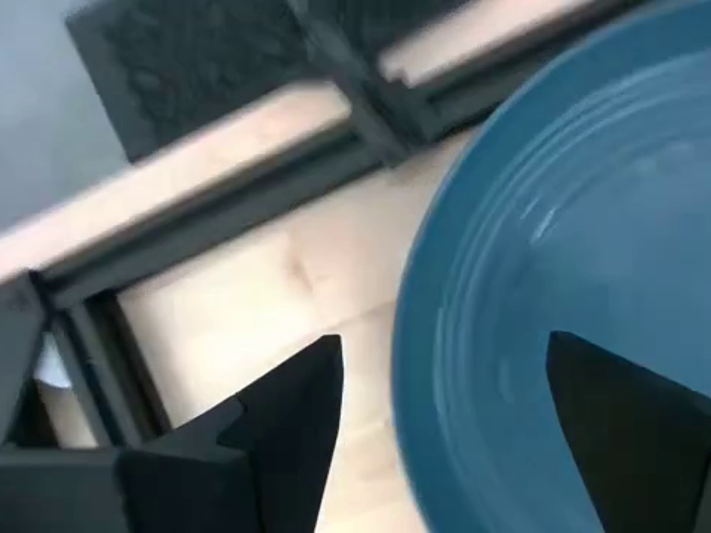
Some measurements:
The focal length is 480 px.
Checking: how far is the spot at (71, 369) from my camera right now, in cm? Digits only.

22.1

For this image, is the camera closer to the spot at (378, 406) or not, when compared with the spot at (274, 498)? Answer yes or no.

No.

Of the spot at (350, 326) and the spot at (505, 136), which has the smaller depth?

spot at (505, 136)

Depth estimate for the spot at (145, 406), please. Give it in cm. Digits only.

22.4

